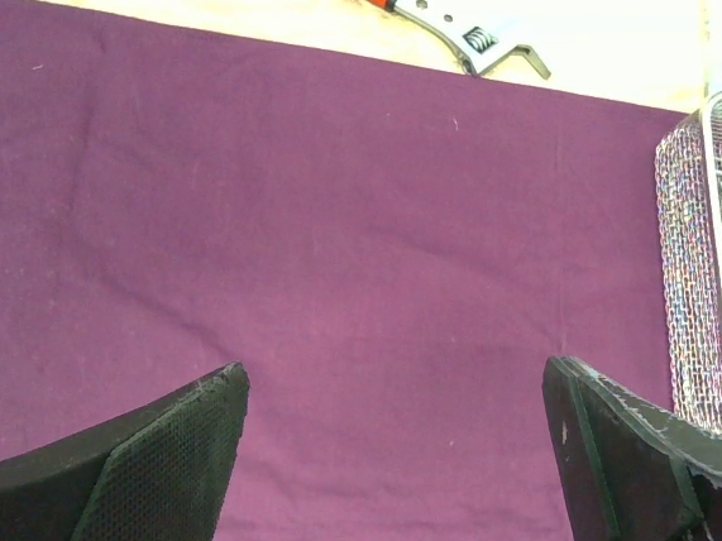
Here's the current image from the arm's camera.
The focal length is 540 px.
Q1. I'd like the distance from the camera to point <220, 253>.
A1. 13.4 in

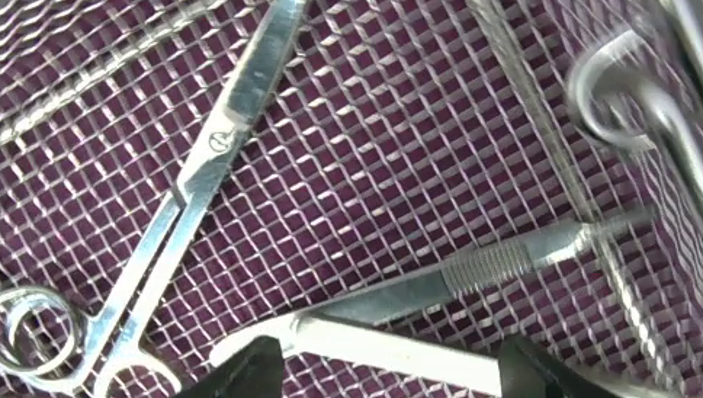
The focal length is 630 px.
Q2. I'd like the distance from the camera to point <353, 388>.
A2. 6.6 in

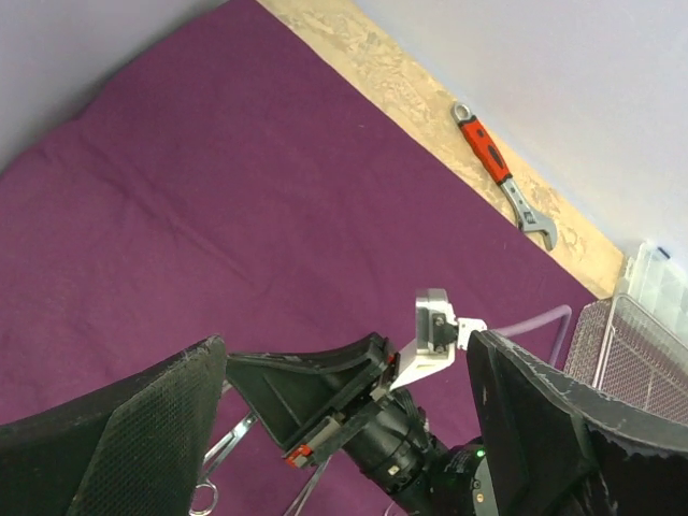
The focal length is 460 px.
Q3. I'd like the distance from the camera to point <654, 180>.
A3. 24.7 in

